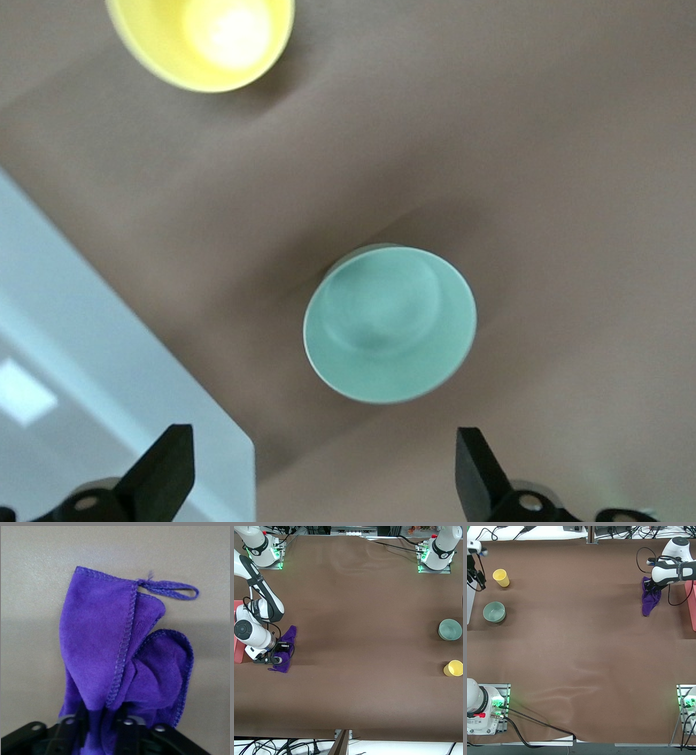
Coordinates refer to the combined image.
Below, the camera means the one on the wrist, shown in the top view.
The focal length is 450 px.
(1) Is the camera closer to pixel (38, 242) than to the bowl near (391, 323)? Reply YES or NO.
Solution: YES
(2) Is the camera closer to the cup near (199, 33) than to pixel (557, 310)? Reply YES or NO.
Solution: YES
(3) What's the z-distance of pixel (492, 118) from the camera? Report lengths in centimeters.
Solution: 29.2 centimeters
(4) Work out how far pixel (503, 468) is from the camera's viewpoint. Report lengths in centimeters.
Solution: 40.5 centimeters
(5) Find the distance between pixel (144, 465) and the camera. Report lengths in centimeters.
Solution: 12.1 centimeters
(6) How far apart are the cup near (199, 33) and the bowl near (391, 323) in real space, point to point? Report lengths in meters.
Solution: 0.226 meters
